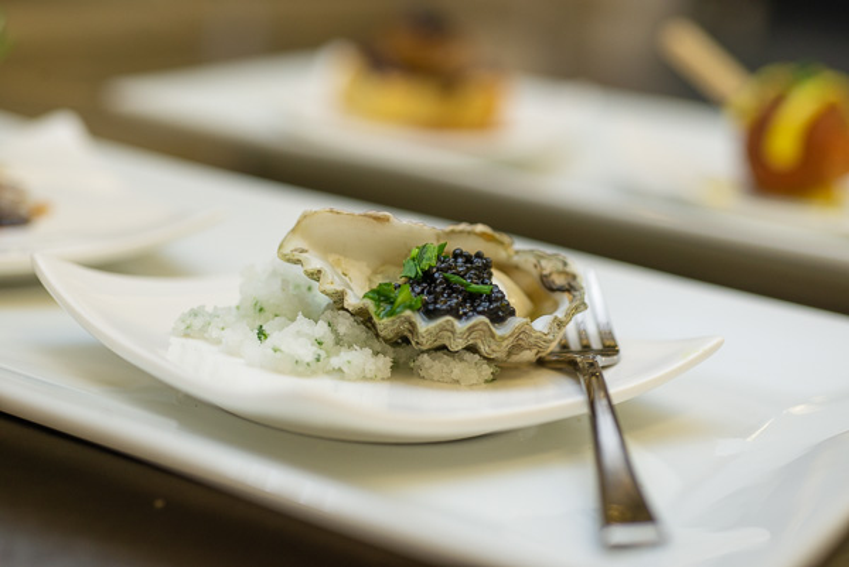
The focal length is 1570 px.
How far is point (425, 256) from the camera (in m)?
0.496
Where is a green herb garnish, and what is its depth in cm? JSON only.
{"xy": [392, 300], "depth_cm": 48.9}
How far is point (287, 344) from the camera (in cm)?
47.8
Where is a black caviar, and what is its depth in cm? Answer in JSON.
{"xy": [463, 290], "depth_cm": 49.1}
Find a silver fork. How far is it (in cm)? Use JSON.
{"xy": [604, 426], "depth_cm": 45.1}
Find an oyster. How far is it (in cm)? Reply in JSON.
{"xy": [382, 258], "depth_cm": 52.4}
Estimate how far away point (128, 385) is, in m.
0.491
